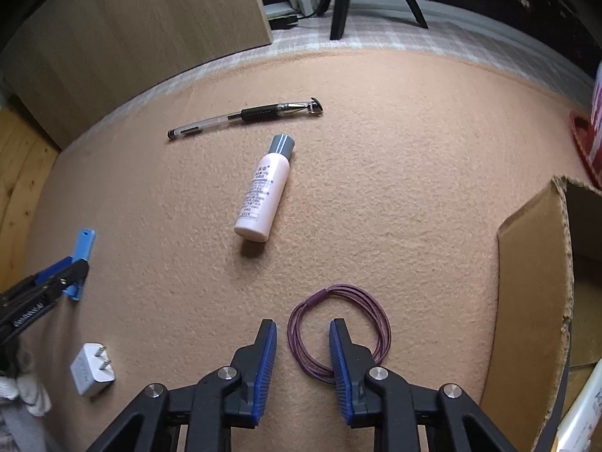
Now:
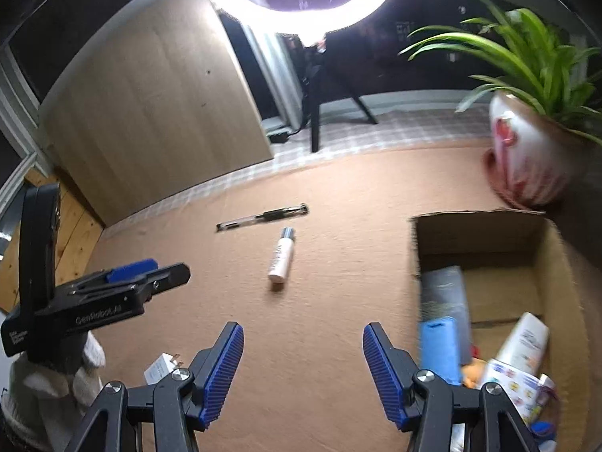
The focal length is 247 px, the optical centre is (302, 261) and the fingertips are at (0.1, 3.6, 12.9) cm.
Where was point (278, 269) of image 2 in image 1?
[257, 217]
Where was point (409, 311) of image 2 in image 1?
[489, 335]
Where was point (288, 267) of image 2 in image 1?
[276, 211]
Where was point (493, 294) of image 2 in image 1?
[587, 325]
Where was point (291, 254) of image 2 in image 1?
[284, 185]
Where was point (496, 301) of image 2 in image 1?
[588, 334]
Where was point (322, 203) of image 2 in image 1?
[347, 103]
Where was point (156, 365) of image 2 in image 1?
[79, 360]
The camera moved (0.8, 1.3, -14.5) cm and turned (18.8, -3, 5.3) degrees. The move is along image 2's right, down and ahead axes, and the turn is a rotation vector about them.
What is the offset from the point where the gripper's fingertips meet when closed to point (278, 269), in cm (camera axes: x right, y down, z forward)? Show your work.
In image 1: (257, 217)
Lens distortion: small
With the camera's turn undone = (257, 217) rotated by (-18.8, 3, -5.3) degrees = (270, 302)
Shift in y = 302 - 269 = 33 px
Pixels from centre = 302 - 261 = 41 px
Depth = (focal length * move down - pixels from centre * move ahead) / shift = (247 * 1.3 - 41 * (-14.5)) / 33 = (321.1 - (-594.5)) / 33 = 915.6 / 33 = 27.7 cm
Right of the camera = (x - centre x) * depth / focal length = (278 - 302) * 27.7 / 247 = -2.7 cm
Down from the camera = (y - centre y) * depth / focal length = (269 - 261) * 27.7 / 247 = 0.9 cm
Offset = (right, down, depth) - fingertips = (-2.7, 0.9, 27.7) - (0.1, 3.6, 12.9) = (-2.8, -2.7, 14.8) cm
Would closing now pinch that exact spot? no
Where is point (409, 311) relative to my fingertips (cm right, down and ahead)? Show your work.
In image 1: (489, 335)
Lens distortion: too large to triangulate
Depth: about 22.7 cm
Right of the camera: about 10.7 cm
Down from the camera: about 5.0 cm
Offset = (right, down, depth) - fingertips = (10.7, 5.0, 22.7) - (0.1, 3.6, 12.9) = (10.6, 1.4, 9.8) cm
Would closing now pinch that exact spot? no
